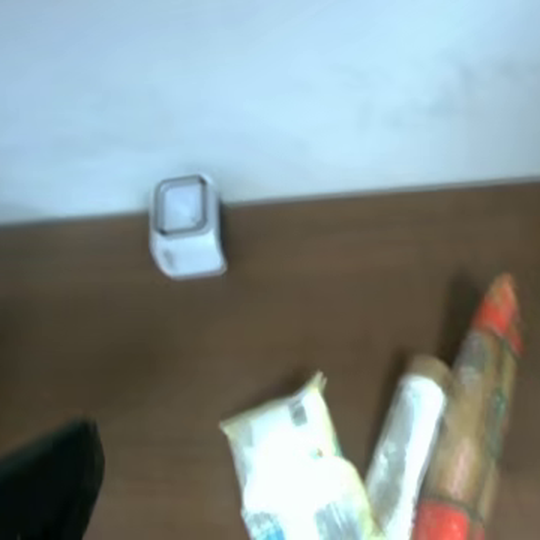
If the arm was aimed at the pale yellow packet at pixel (296, 473) but stopped at the white barcode scanner, on which side of its target did it miss, left or right?
1) left
2) right
=> 1)
If you counted objects on each side of the photo's vertical midline, which side's count, right or left, would leave out the white barcode scanner?
1) right
2) left
=> 1)
If the pale yellow packet at pixel (296, 473) were turned to face the white tube, would it be facing to the left or right in the photo?
1) left
2) right
=> 2)
Suppose you tipped the photo onto its side so its top edge faced right. Which of the white barcode scanner or the white tube would sit nearer the left edge?
1) the white barcode scanner
2) the white tube
=> 2)
Which image half, right or left, should the arm drop a lid in so it shares a side with the white tube?
1) left
2) right
=> 2)
If the camera moved only as far as the white barcode scanner is away, would it still fall short of the pale yellow packet at pixel (296, 473)?
1) yes
2) no
=> 2)
